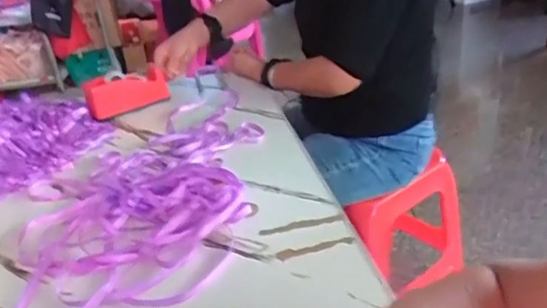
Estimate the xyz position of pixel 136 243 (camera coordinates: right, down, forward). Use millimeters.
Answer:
(-164, 107, 615)

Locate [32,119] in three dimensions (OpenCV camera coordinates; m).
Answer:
(-0.414, -0.059, 0.885)

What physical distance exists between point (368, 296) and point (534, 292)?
21.5 centimetres

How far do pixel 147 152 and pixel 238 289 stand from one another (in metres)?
0.371

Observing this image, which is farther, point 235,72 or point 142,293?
point 235,72

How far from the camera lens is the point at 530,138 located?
2.276 metres

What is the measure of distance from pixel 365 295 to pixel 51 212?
1.407 feet

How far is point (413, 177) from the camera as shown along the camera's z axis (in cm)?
108.3

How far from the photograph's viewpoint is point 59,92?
2721 millimetres

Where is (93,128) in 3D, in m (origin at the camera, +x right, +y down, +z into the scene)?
(-0.324, -0.046, 0.924)

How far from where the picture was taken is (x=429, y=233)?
1.423 m

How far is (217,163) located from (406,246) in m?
1.009

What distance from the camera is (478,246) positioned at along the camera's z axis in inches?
63.57

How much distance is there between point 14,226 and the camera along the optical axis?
0.691 metres

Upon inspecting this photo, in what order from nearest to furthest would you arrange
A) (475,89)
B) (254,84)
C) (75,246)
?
(75,246), (254,84), (475,89)

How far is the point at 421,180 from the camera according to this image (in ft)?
3.643

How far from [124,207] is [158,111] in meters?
0.373

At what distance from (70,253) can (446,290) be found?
44.2 centimetres

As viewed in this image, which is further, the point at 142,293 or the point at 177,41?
the point at 177,41

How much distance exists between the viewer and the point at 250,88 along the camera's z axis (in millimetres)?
1069

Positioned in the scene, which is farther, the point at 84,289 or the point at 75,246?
the point at 75,246

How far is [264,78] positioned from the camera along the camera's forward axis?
1.054 metres

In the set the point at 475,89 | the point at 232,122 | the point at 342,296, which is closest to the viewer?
the point at 342,296
